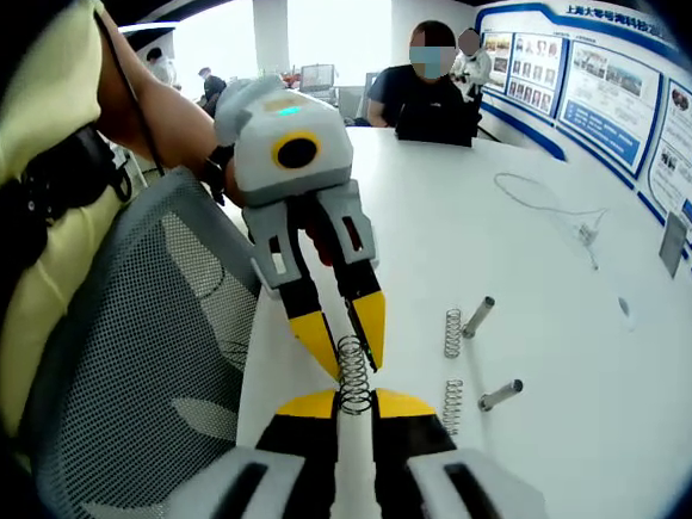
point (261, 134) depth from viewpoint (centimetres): 11.5
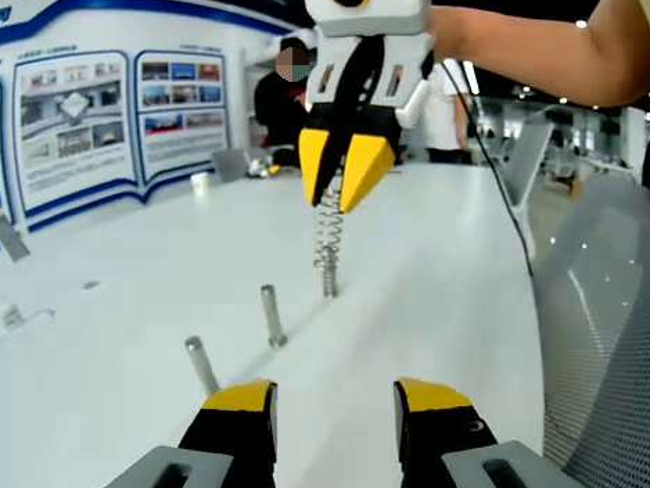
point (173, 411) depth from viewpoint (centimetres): 17.5
